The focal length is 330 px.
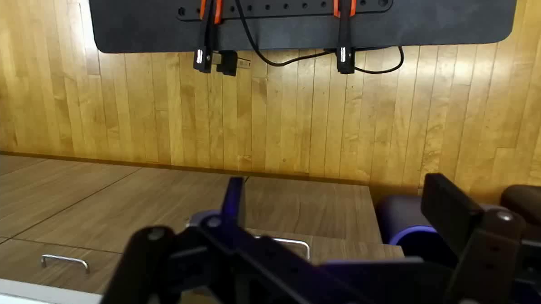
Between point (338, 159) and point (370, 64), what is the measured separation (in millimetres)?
360

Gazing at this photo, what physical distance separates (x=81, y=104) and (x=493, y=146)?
1611 mm

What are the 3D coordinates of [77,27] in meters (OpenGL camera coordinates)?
(-0.776, 0.499, -1.330)

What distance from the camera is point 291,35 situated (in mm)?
457

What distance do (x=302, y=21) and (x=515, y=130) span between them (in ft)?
3.39

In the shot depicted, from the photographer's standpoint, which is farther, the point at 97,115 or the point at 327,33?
the point at 97,115

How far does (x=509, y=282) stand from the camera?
0.08 metres

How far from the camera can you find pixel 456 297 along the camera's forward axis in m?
0.07

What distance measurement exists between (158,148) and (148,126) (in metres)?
0.10

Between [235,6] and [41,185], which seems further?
[41,185]

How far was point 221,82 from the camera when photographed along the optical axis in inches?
50.00

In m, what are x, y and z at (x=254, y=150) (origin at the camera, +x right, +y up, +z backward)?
(-0.063, 0.005, -1.312)

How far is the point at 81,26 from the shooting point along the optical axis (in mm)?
1325

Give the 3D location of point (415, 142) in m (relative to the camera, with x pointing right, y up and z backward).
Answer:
(0.521, 0.033, -1.187)

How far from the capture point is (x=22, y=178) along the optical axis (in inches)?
46.65

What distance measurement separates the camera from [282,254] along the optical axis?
0.298 ft

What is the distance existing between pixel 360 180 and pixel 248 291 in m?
1.22

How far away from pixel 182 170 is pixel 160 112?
0.836ft

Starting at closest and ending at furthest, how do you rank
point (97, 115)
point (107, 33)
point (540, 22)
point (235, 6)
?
point (235, 6)
point (107, 33)
point (540, 22)
point (97, 115)

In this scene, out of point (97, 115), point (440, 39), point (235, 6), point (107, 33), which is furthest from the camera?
point (97, 115)

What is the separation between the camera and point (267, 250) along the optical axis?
0.306 ft

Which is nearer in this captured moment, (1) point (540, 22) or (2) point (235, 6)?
(2) point (235, 6)

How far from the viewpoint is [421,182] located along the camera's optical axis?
121.7 cm
